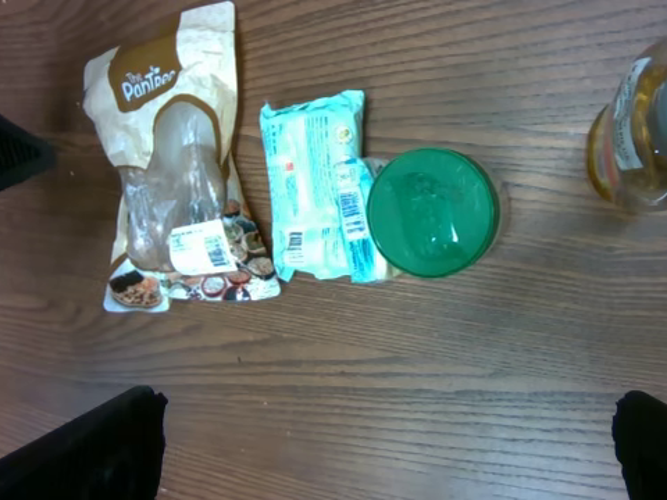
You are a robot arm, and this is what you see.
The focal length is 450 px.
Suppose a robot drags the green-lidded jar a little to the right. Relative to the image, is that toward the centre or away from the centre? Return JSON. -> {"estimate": "away from the centre"}
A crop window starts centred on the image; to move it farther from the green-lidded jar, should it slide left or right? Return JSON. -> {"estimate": "left"}
